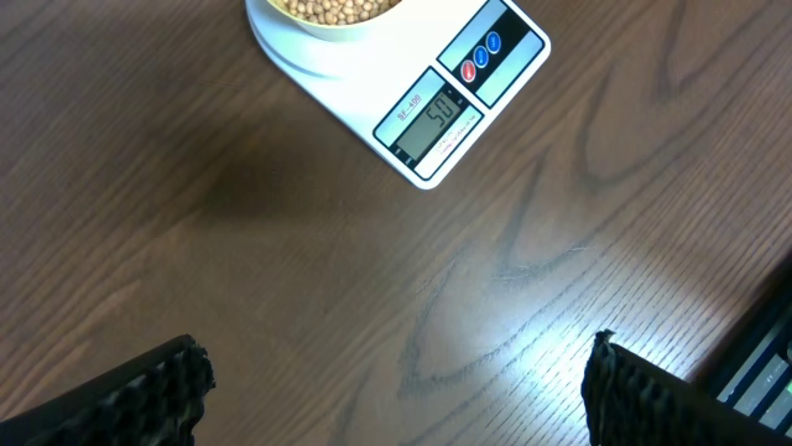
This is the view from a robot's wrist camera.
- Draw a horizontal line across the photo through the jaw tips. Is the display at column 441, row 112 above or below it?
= above
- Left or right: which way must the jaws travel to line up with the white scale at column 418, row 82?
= right
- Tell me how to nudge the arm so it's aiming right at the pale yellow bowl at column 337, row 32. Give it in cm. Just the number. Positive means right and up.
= -3.8, 6.9
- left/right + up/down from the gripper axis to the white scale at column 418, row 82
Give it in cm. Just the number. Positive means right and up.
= 1.5, 3.5
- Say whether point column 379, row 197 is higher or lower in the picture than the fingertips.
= higher
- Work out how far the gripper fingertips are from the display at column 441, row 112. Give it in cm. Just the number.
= 23.7
